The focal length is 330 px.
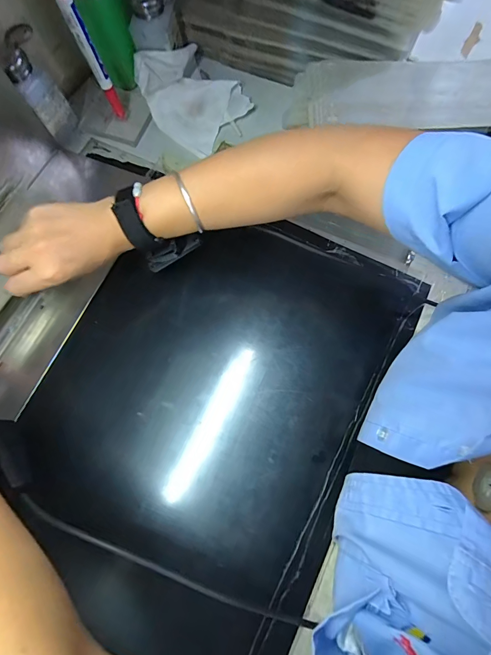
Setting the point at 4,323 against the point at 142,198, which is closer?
the point at 142,198

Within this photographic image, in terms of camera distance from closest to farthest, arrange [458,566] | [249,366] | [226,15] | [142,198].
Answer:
1. [458,566]
2. [142,198]
3. [249,366]
4. [226,15]

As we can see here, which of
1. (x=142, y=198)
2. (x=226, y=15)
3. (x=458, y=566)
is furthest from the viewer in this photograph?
(x=226, y=15)

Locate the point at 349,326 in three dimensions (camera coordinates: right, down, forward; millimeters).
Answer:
(121, -2, 376)

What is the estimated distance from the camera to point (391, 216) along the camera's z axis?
0.790 feet

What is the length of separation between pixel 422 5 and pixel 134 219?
1.238 feet

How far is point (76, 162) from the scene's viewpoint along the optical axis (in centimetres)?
47.8

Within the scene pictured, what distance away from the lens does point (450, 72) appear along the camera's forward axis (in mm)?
371

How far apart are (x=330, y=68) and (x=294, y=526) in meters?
0.510

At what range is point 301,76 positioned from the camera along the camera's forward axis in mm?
408

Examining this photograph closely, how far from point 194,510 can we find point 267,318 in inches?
8.14

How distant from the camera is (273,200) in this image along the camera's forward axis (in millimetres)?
285

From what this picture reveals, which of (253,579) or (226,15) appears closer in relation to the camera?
(253,579)

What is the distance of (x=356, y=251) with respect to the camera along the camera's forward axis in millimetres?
398

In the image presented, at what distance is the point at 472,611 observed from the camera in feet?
0.453

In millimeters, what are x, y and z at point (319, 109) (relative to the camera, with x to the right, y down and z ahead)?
(89, -262, 377)

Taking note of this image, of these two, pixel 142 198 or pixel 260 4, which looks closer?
pixel 142 198

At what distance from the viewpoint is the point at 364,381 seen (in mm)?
355

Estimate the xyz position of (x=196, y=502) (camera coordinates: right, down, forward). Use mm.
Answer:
(-47, 170, 334)

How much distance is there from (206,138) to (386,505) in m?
0.480

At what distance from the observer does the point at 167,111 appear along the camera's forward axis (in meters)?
0.455

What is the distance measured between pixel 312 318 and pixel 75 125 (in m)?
0.442

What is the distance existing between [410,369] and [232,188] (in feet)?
0.708
